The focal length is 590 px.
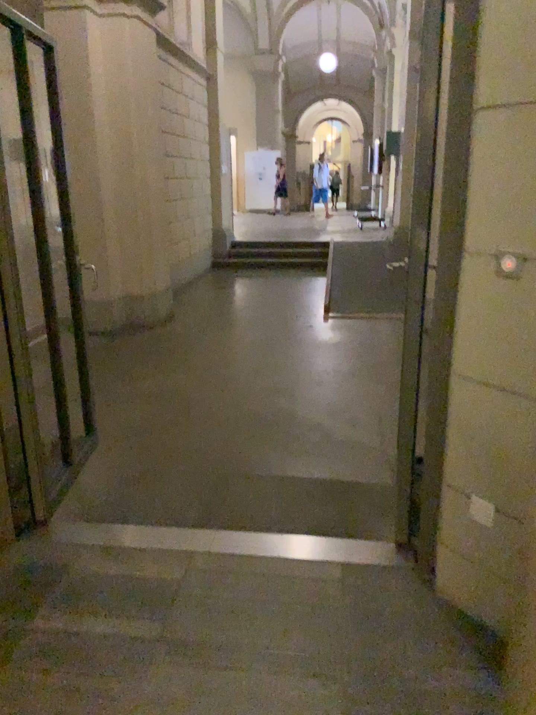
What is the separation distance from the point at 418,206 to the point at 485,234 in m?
0.51

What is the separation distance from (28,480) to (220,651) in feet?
3.86

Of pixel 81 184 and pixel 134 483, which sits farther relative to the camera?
pixel 81 184

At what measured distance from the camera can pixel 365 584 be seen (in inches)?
86.6

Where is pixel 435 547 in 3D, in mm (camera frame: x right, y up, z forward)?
(613, -718, 2152)

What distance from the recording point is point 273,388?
4.25 m

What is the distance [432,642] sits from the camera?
1.92m

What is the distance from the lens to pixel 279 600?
2.11 meters

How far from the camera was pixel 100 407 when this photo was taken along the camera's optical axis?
12.8ft

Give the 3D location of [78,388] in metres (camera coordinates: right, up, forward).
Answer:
(-0.99, -0.20, 3.10)

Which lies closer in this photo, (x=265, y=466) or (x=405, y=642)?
(x=405, y=642)

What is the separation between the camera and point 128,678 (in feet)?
5.87

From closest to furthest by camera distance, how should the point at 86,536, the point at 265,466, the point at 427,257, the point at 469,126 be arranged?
the point at 469,126 → the point at 427,257 → the point at 86,536 → the point at 265,466

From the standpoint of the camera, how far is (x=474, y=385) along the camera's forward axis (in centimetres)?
190

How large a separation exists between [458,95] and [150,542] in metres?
2.02

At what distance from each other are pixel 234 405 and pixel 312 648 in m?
2.18

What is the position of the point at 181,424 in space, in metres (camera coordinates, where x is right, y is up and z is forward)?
(-0.53, -0.46, 3.65)

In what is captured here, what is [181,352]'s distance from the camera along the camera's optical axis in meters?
4.99

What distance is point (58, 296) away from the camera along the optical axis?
117 inches

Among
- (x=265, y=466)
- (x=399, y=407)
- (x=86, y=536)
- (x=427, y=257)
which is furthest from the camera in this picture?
(x=265, y=466)

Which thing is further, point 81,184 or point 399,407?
point 81,184

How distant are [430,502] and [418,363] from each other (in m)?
0.52

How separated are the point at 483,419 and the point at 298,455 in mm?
1506
